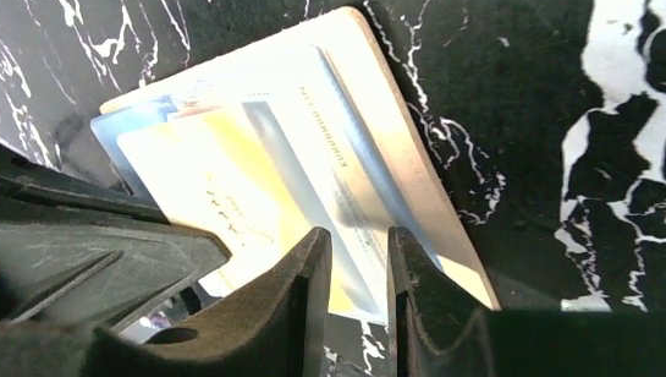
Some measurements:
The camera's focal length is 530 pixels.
Give me the range from the camera to the spot at pixel 247,187. A rough figure will do.
That's 18 centimeters.
distance the spot at pixel 430,347 and the spot at pixel 247,187
A rough figure will do.
approx 12 centimeters
Tell me by how much the spot at pixel 170,58 is farther from the camera than the spot at pixel 430,347. A rough figure will do.
Close to 12 centimeters.
From where the camera stands, is the spot at pixel 256,102 or the spot at pixel 80,266 closer?
The spot at pixel 256,102 is closest.
distance camera the spot at pixel 130,316
A rough figure will do.
The depth is 20 centimeters.
How far from the camera would you say the spot at pixel 110,120 is? A rough figure will do.
The depth is 21 centimeters.
